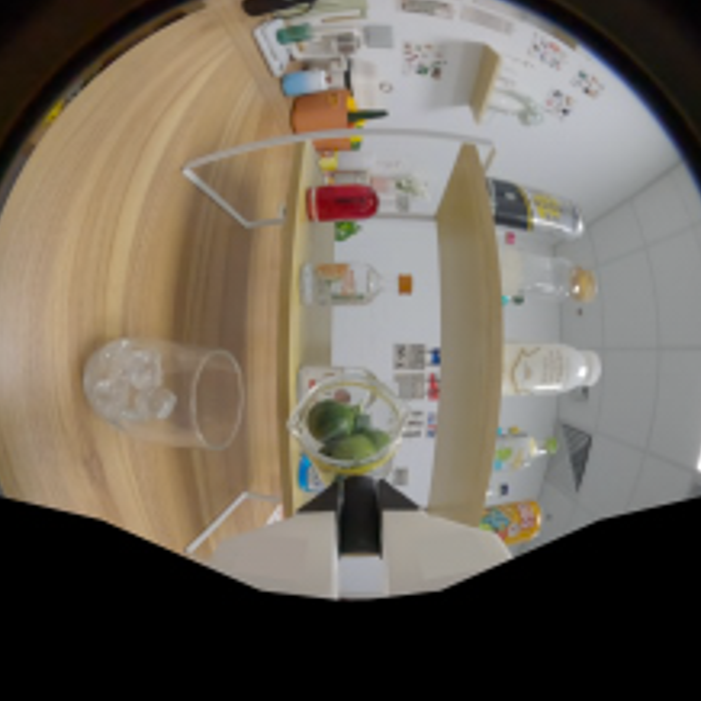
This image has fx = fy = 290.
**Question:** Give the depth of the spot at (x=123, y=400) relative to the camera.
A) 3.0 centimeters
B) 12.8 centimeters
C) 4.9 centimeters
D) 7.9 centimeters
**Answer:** B)

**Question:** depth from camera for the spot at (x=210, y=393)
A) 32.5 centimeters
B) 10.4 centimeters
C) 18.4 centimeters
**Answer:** C)

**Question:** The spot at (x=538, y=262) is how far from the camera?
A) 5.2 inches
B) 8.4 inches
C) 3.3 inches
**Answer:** B)

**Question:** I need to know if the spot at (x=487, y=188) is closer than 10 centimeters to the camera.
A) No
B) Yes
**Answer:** A)

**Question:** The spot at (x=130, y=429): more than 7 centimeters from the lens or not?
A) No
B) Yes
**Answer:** B)

